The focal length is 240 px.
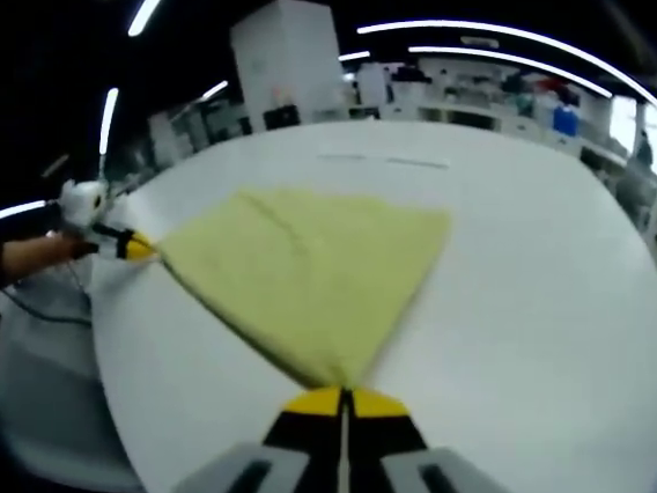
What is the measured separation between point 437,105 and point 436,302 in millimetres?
2496

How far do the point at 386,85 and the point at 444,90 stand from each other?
3117mm

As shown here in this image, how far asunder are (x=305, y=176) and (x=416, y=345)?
381mm

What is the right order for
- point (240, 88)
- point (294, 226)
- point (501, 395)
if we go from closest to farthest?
1. point (501, 395)
2. point (294, 226)
3. point (240, 88)

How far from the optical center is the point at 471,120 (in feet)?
7.923

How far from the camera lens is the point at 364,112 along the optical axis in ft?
8.411

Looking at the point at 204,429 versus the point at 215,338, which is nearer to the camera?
the point at 204,429

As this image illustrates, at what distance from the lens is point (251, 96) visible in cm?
261.6

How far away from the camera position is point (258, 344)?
6.11 inches

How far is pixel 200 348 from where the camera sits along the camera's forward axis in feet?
0.541

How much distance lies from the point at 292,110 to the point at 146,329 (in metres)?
2.772

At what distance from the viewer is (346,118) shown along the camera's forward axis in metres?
2.660

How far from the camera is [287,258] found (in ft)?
0.713

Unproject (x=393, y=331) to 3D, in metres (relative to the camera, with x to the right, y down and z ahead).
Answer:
(0.043, 0.055, 0.147)

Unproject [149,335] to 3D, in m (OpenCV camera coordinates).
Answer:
(-0.183, 0.082, 0.185)

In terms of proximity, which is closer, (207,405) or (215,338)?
(207,405)

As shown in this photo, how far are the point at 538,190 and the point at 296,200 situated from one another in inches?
15.77

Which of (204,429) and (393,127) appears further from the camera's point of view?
(393,127)

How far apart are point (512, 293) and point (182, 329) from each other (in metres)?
0.289

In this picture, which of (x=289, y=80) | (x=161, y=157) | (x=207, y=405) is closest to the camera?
(x=207, y=405)

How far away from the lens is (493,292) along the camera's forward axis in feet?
0.519

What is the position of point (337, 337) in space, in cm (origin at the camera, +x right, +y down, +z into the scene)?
(0.5, 5.5, 14.1)

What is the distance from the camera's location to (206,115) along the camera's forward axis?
4409 mm
